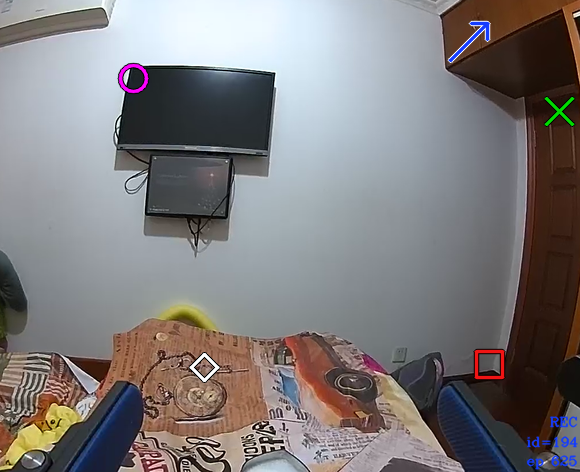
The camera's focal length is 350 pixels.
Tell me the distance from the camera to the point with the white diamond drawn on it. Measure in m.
0.84 m

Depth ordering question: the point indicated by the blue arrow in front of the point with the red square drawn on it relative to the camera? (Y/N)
Y

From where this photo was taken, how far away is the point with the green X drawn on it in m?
1.68 m

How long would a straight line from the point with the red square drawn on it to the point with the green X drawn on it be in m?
1.81 m

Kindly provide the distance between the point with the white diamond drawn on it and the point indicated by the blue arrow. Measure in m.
2.12 m

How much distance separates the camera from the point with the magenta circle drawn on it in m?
1.50 m

